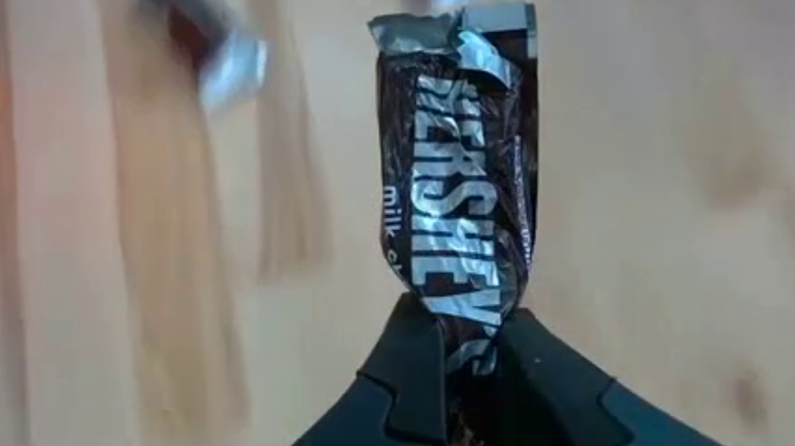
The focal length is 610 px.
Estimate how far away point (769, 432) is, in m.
0.205
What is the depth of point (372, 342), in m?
0.227
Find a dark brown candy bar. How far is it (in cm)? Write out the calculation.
Location: (458, 60)
Edge pixels: (388, 258), (533, 251)
Size in pixels = √((533 - 388)² + (258 - 251)²) = 145 px
Actual size ≈ 2.4 cm
Distance from the camera = focal length × actual size / size in pixels = 610 × 2.4 / 145 = 10.1 cm
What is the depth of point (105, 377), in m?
0.234
